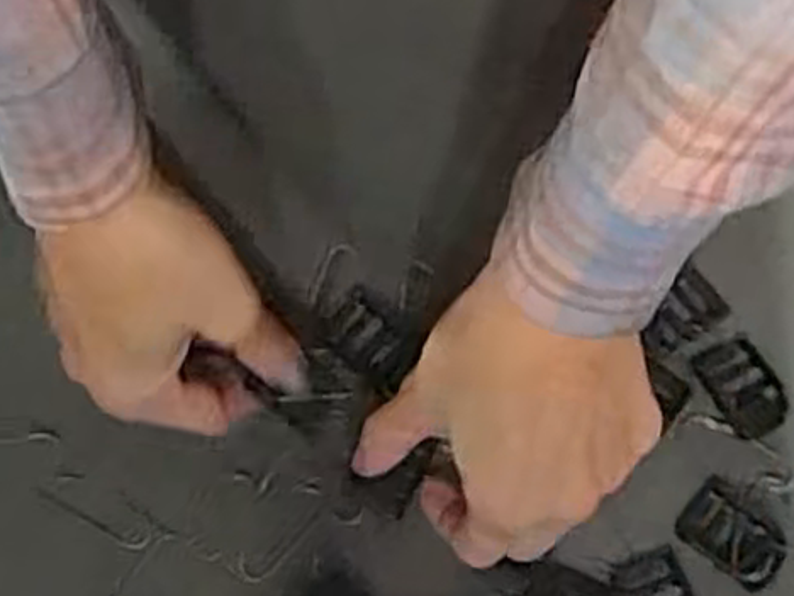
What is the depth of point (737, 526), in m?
0.455
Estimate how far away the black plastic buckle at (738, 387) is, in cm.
47.5
